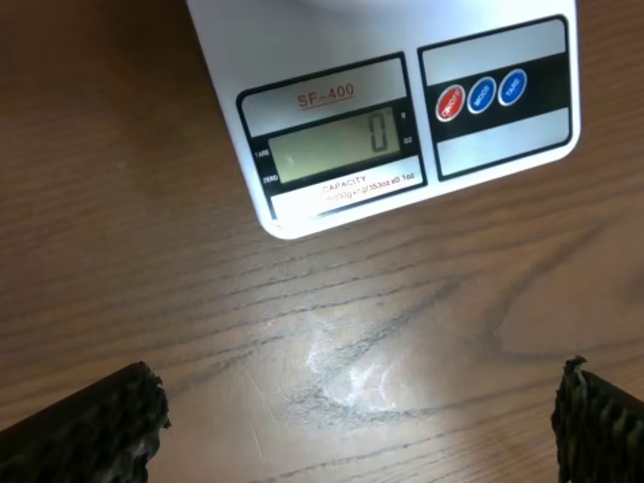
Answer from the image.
Input: Okay, and how long is the display at [322, 148]? (in centimeters) Roughly is fine.
Output: 5 cm
Input: Find the distance between the scale at [400, 99] and the red button at [450, 102]. (in centimeters) Roughly is fine.
Output: 2 cm
Input: I want to know how far the scale at [400, 99] is from the camera. (in centimeters) Roughly is fine.
Output: 18 cm
